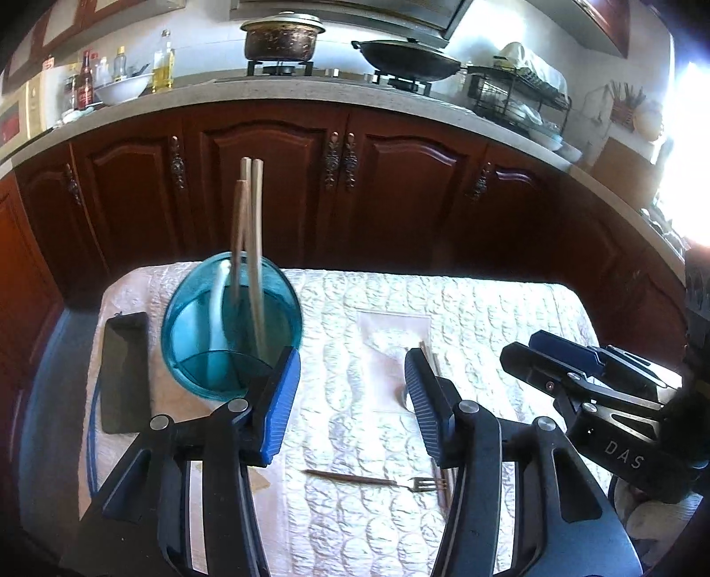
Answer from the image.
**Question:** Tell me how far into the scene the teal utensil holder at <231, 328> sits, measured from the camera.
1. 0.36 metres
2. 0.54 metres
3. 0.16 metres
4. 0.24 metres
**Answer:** 4

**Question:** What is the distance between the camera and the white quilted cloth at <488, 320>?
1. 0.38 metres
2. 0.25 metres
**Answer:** 1

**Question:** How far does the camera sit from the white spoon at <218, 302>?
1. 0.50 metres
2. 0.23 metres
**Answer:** 2

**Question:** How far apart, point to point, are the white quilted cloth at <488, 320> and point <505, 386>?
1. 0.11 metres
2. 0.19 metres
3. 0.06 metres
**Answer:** 1

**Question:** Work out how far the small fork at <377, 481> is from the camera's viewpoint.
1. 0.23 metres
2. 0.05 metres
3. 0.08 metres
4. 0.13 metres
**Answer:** 1

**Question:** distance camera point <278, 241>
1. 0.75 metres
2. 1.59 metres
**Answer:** 1

